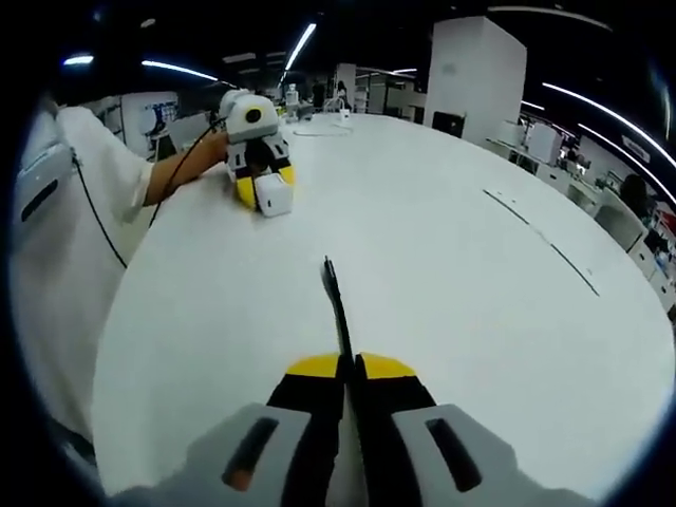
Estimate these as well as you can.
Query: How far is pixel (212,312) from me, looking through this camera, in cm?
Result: 14.2 cm
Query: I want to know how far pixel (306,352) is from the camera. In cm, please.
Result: 12.8 cm
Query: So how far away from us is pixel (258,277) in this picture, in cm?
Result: 17.4 cm
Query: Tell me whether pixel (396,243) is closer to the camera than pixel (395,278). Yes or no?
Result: No
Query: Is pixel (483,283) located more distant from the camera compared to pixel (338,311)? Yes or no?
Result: Yes
